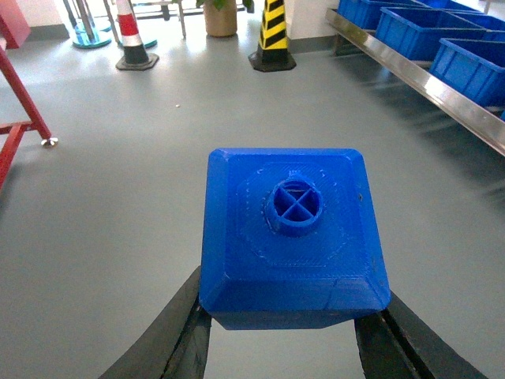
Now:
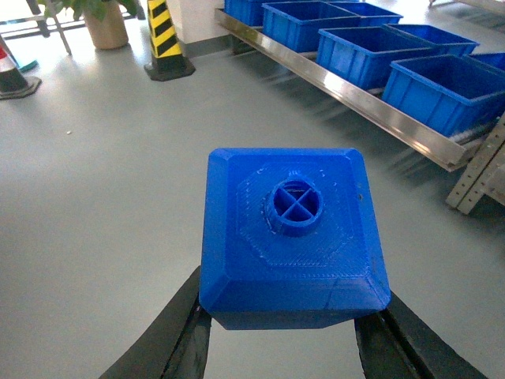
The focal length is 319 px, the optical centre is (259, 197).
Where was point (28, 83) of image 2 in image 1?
[149, 58]
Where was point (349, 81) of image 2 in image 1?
[465, 95]
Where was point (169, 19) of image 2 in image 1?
[283, 14]
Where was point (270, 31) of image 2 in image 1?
[383, 35]
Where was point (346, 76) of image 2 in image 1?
[461, 89]
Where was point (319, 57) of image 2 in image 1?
[434, 66]
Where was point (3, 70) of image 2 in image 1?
[132, 45]
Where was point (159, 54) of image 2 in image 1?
[266, 46]
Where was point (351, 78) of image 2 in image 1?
[468, 92]
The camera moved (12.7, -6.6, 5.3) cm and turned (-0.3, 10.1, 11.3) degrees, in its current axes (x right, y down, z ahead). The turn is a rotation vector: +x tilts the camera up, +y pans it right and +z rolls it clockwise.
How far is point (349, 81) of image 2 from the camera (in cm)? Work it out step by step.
Same point in image 1: (465, 95)
Lens distortion: small
Corrected for the turn = (465, 95) rotated by (0.3, -10.1, -11.3) degrees = (372, 72)
Shift in x = 372 − 349 = 23 px
Pixels from centre = 372 − 259 = 113 px
Depth = (focal length × move right − pixels from centre × move ahead) / shift = (319 × 12.7 − 113 × 5.3) / 23 = (4051.3 − 598.9) / 23 = 3452.4 / 23 = 150.1 cm
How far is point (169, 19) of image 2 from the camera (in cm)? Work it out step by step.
Same point in image 1: (283, 14)
Lens distortion: small
Corrected for the turn = (283, 14) rotated by (0.3, -10.1, -11.3) degrees = (190, 14)
Shift in x = 190 − 169 = 21 px
Pixels from centre = 190 − 259 = -69 px
Depth = (focal length × move right − pixels from centre × move ahead) / shift = (319 × 12.7 − (-69) × 5.3) / 21 = (4051.3 − (-365.7)) / 21 = 4417 / 21 = 210.3 cm
